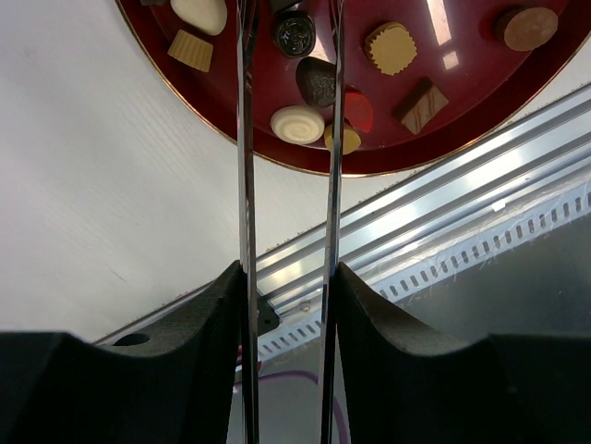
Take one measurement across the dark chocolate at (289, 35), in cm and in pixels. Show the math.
True span ≈ 2.5 cm
Endpoints: (274, 35), (315, 35)
Span in pixels = 315 - 274 = 41 px
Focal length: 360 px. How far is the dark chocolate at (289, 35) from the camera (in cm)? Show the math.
Distance from the camera = focal length * true span / span in pixels = 360 * 2.5 / 41 = 22.0 cm
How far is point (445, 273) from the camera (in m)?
0.369
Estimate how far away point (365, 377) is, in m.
0.077
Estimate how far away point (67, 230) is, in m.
0.300
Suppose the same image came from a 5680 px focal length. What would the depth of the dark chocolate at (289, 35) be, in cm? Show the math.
Distance from the camera = focal length * true span / span in pixels = 5680 * 2.5 / 41 = 346.3 cm
